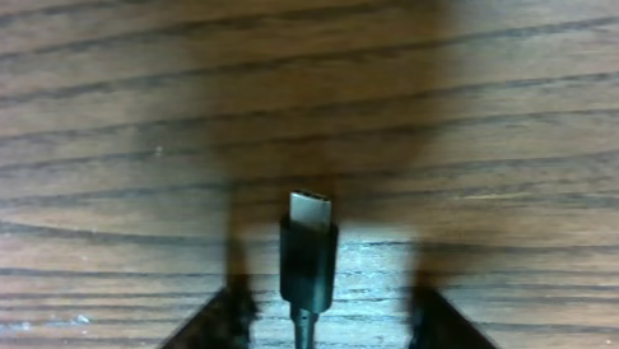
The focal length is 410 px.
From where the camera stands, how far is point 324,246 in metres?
0.09

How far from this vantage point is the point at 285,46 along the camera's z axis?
73 mm

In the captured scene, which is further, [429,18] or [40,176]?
[40,176]

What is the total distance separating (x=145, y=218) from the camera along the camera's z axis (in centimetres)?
9.2

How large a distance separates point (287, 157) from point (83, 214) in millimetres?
47

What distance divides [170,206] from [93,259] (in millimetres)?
24

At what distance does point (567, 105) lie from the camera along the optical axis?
0.07 m

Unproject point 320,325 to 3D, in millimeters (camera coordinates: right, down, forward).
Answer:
(3, 37, 102)

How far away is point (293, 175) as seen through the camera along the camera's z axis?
0.08 m

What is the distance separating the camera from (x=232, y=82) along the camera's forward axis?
0.08 meters

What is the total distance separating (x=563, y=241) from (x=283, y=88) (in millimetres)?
68

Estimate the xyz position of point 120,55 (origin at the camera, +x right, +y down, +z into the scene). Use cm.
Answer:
(-3.4, -2.2, 7.6)

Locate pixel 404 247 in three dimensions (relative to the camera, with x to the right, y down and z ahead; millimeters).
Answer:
(21, 16, 90)

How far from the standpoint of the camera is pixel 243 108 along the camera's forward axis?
7.9cm

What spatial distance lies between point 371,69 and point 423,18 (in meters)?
0.01

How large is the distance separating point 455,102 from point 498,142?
1.2cm

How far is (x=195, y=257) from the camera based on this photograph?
9.5cm

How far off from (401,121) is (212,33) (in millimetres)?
38

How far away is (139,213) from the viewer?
9.1 centimetres

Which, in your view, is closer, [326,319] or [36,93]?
[36,93]
